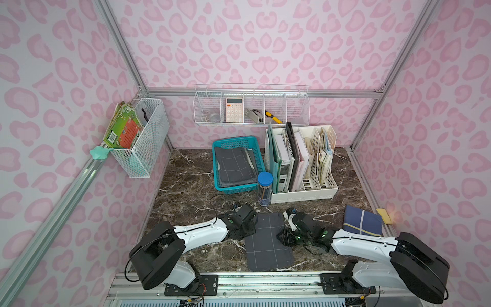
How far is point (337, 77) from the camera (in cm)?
93.7
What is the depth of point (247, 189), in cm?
100.6
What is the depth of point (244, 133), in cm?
120.0
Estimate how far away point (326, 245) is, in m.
0.612
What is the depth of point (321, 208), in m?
0.963
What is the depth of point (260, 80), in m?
0.945
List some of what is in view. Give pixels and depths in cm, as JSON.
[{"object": "beige grey folded pillowcase", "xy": [250, 153], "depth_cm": 115.6}, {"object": "yellow utility knife", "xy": [269, 114], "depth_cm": 100.4}, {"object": "white calculator", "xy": [234, 106], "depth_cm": 96.4}, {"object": "green red book", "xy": [125, 127], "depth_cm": 74.8}, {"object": "black folder", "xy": [294, 147], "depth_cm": 80.3}, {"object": "pink white book", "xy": [302, 150], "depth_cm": 87.3}]
